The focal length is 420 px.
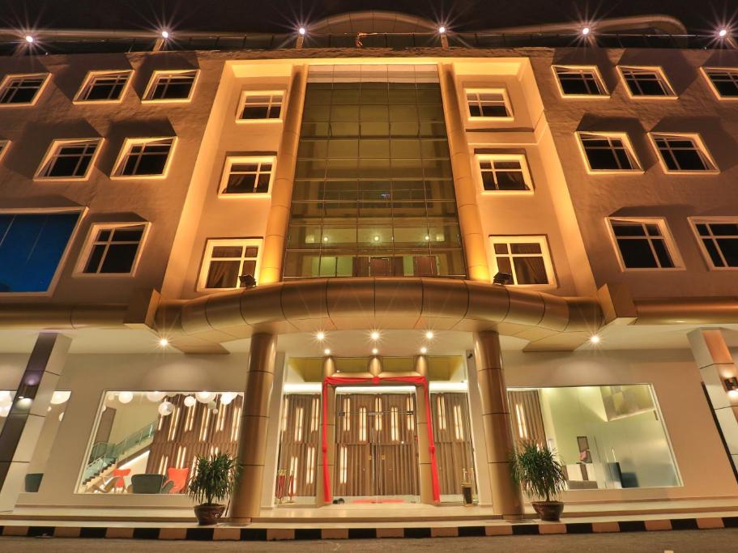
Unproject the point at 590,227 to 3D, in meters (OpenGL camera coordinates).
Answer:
(6.88, 1.53, -12.81)

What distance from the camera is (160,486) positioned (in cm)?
1281

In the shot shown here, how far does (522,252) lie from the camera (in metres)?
13.8

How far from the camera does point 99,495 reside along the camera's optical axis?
40.7 feet

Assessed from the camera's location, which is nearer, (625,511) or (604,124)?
(625,511)

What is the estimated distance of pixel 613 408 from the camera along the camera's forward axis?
13.4 meters

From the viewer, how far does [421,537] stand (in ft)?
26.9

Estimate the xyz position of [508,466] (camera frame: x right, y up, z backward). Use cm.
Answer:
(337, -459, -1001)

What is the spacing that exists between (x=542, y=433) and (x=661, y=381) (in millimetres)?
4085

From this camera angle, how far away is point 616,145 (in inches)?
601

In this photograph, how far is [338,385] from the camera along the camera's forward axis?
13902 millimetres

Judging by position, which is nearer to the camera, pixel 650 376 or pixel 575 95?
pixel 650 376

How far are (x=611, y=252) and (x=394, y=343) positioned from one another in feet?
23.3

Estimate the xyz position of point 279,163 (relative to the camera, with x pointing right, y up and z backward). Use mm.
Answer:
(-3130, 3993, -14735)

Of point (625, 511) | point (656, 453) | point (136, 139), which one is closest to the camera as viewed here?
point (625, 511)

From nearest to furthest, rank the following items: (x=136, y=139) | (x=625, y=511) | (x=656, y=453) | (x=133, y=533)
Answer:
(x=133, y=533)
(x=625, y=511)
(x=656, y=453)
(x=136, y=139)

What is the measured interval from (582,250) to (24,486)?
18.0 metres

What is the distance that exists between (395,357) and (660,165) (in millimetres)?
11357

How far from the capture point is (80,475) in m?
12.6

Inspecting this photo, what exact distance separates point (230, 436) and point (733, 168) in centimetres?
1936

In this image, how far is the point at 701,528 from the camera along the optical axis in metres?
8.43

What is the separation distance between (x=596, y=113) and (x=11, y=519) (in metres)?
22.0
